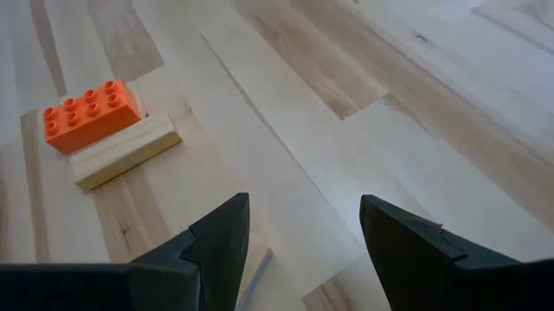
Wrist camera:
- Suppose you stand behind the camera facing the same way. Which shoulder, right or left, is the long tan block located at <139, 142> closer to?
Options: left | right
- left
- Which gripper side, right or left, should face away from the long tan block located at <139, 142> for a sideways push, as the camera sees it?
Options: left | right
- right
